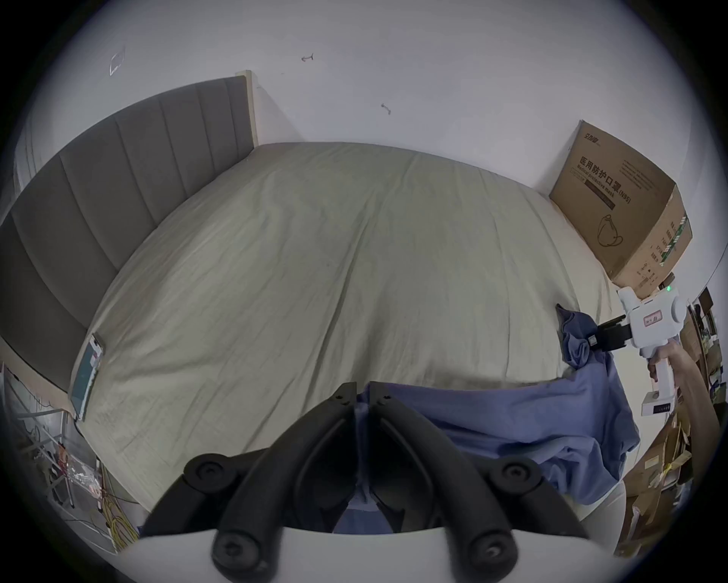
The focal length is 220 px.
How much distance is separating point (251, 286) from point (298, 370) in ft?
0.483

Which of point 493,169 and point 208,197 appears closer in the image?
point 208,197

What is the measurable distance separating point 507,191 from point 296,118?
915 mm

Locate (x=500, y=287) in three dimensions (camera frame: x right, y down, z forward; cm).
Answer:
(23.9, -0.9, 33.1)

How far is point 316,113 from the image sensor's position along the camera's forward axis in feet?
2.249

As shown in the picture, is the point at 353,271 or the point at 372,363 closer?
the point at 372,363

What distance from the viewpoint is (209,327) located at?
9.58 inches

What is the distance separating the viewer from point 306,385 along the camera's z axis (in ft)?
0.714

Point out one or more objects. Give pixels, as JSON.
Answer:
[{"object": "grey headboard", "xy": [99, 189]}]

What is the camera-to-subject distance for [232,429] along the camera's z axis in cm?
17.5

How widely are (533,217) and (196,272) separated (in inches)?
35.86

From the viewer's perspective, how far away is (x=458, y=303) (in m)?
0.302

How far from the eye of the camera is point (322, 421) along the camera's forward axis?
2.87 inches

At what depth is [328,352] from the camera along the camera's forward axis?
24.3 centimetres

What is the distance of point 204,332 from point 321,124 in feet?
2.989

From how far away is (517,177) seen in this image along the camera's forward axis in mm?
776

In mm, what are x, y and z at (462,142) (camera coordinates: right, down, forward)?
(419, -644, 719)
